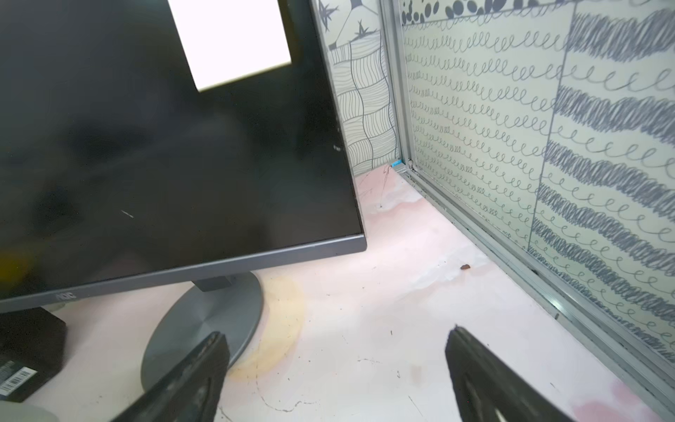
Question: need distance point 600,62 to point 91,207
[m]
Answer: 0.445 metres

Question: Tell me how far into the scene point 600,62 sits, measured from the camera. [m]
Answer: 0.195 metres

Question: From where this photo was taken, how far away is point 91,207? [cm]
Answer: 20.4 centimetres

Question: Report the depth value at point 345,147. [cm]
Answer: 15.5 centimetres

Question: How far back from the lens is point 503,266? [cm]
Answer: 33.5 centimetres

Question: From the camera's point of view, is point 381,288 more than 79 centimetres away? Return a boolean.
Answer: false

